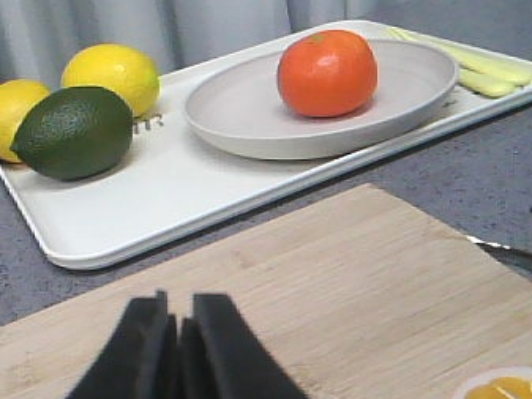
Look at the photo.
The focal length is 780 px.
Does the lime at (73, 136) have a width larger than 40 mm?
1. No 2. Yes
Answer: 2
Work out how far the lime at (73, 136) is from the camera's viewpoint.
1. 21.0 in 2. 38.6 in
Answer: 1
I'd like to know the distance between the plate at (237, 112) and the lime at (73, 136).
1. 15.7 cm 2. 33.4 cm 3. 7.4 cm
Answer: 1
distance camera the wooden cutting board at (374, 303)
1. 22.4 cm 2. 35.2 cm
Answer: 2
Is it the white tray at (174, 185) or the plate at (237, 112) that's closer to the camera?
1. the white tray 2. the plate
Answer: 1
